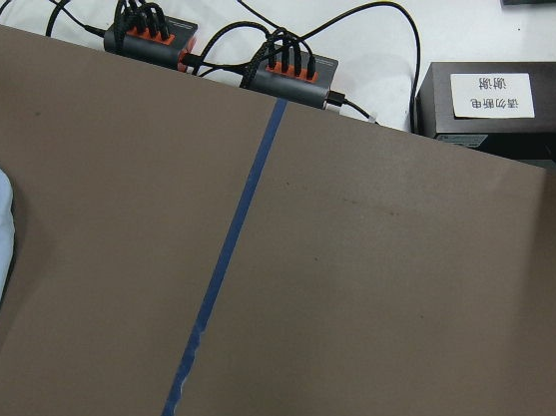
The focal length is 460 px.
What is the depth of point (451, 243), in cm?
39.8
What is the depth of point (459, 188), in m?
0.41
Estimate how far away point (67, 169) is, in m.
0.42
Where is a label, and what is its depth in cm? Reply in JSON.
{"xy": [481, 95], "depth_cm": 46.8}
